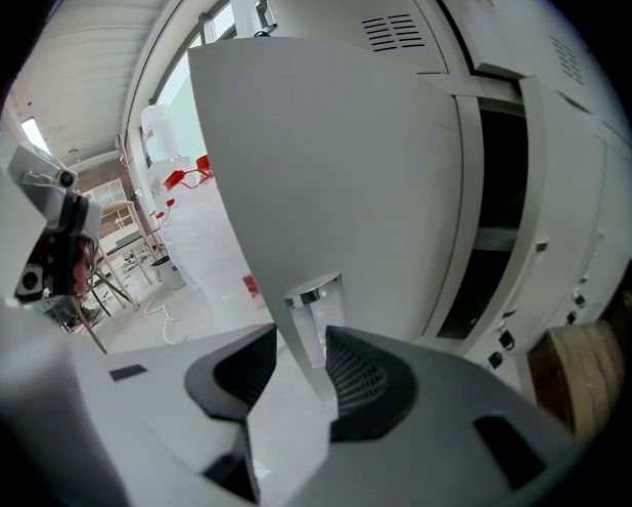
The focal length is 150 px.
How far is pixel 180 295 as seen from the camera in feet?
2.353

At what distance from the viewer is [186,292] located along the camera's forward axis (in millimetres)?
741

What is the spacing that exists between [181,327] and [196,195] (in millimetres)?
609

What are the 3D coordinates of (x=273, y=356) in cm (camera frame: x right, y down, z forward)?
(-2.9, 7.2, 9.4)

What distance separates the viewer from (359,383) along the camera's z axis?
65mm

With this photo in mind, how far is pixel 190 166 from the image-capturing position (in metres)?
0.876

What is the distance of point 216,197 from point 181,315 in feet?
2.261

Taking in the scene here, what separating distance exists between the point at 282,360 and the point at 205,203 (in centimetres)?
41.3

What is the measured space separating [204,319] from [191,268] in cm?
41.0

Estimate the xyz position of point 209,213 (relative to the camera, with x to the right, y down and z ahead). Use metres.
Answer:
(-0.185, -0.069, 0.231)

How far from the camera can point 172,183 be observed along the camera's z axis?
206 mm

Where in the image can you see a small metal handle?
(314, 303)

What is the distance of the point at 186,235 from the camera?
236 mm

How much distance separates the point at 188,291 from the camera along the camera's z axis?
74.5 cm

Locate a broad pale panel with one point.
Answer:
[332, 166]

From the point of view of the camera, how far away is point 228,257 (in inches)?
10.58
